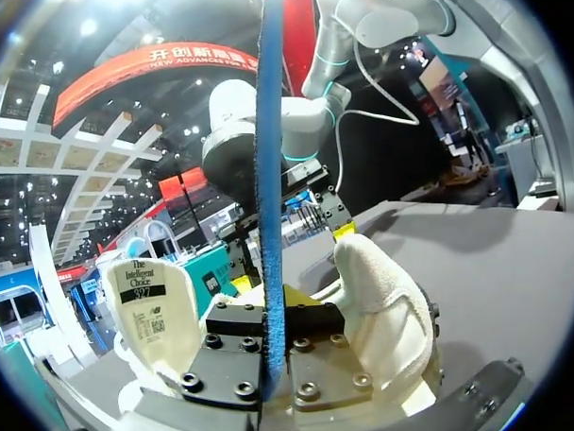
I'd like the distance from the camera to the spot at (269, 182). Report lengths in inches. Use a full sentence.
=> The spot at (269, 182) has a depth from the camera of 2.5 in.
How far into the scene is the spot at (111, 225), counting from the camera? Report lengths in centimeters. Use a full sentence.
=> The spot at (111, 225) is at a depth of 540.7 cm.
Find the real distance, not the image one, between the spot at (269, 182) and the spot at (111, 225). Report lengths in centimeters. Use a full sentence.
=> The distance from the spot at (269, 182) to the spot at (111, 225) is 851.5 cm.
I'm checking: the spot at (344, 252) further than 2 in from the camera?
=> yes
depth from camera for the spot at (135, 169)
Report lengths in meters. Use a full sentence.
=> The z-distance from the camera to the spot at (135, 169) is 5.252 m.
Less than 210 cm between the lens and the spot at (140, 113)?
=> no
